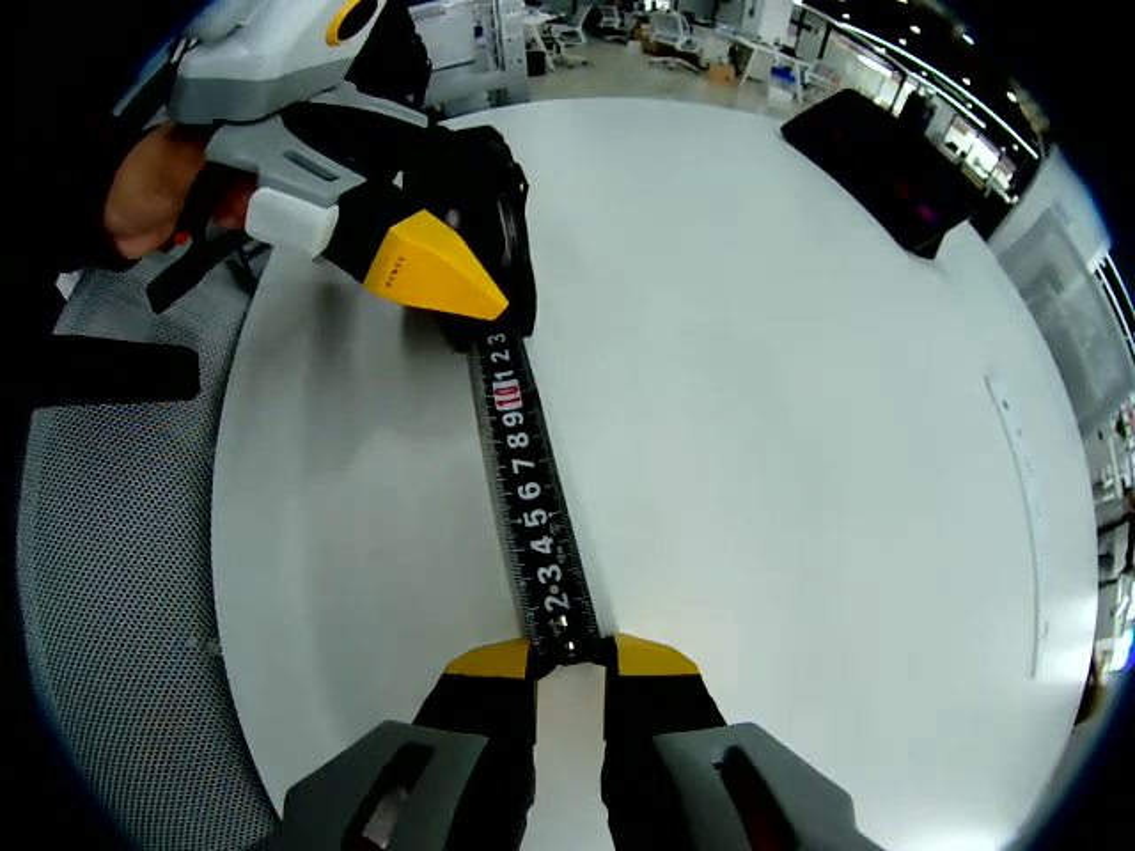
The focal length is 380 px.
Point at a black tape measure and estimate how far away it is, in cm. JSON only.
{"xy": [538, 539], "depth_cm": 11.8}
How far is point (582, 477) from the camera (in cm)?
14.9
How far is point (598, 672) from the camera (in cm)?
12.2
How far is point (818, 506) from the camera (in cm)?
14.2
